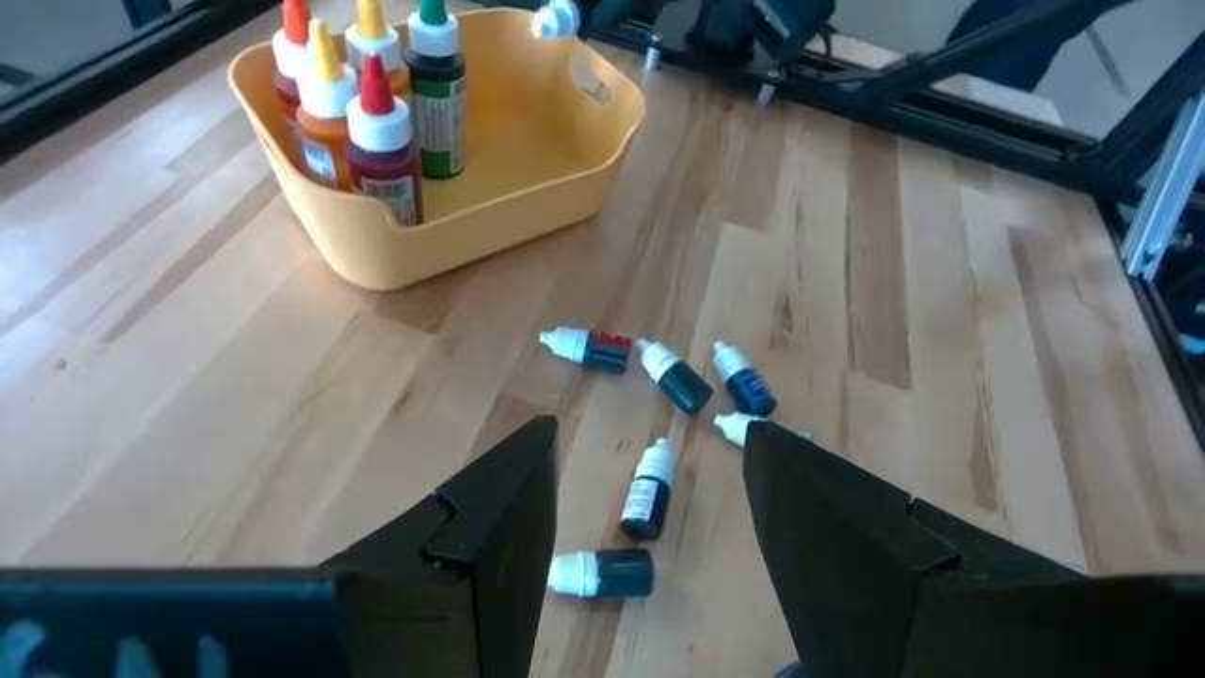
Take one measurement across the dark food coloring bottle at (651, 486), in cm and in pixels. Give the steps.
Physical size ~ 5.0 cm
Edge pixels: (637, 539), (665, 439)
Apparent size = sqrt((665 - 637)**2 + (539 - 439)**2) = 104 px
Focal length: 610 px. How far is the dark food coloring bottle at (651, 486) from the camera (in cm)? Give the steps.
Depth = focal length * physical size / apparent size = 610 * 5.0 / 104 = 29.3 cm
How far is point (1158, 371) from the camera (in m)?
0.416
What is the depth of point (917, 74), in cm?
54.6
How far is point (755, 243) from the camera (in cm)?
42.9
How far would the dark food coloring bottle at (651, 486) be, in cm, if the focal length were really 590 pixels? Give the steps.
Depth = focal length * physical size / apparent size = 590 * 5.0 / 104 = 28.4 cm
